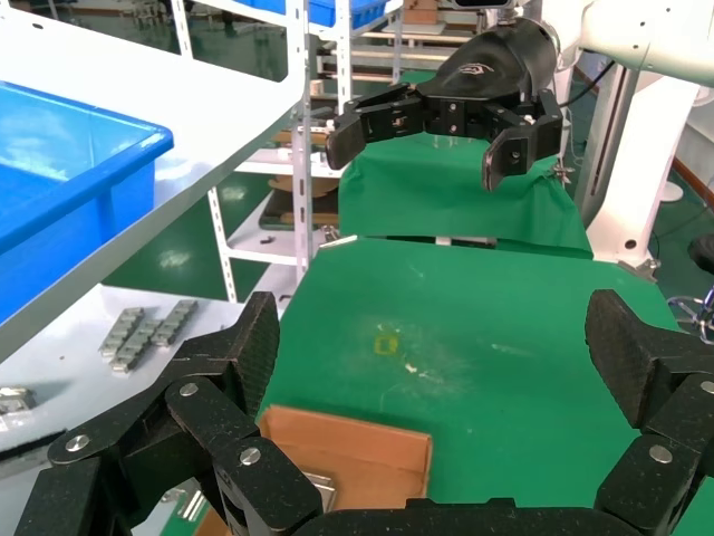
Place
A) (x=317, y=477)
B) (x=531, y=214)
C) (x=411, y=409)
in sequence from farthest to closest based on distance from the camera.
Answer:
(x=531, y=214)
(x=411, y=409)
(x=317, y=477)

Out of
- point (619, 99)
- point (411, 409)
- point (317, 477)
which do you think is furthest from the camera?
point (619, 99)

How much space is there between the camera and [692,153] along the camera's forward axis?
310.1 cm

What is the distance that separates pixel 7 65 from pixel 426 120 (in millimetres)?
568

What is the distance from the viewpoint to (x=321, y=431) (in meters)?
0.511

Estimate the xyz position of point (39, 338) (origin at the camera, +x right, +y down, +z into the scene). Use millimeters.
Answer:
(-536, 121, 865)

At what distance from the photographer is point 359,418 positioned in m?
0.567

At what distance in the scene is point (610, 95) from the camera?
64.70 inches

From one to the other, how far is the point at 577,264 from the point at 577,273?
3.0cm

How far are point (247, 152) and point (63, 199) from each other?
10.40 inches

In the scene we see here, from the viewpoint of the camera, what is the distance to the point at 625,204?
1.742 m

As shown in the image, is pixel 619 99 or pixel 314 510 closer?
pixel 314 510

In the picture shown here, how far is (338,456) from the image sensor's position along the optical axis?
1.700 feet

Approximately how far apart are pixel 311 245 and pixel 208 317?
0.232 meters

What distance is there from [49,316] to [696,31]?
622mm

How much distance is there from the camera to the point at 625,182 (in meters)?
1.701

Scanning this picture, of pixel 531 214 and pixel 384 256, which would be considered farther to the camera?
pixel 531 214

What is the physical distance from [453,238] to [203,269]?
1.366 metres

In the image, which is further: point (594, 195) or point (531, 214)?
point (594, 195)

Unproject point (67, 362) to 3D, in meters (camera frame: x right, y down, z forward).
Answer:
(-0.463, 0.152, 0.815)

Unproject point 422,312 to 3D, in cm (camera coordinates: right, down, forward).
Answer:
(10.0, 6.7, 72.9)

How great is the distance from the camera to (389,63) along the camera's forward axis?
250.3 cm

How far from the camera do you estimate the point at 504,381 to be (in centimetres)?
61.4
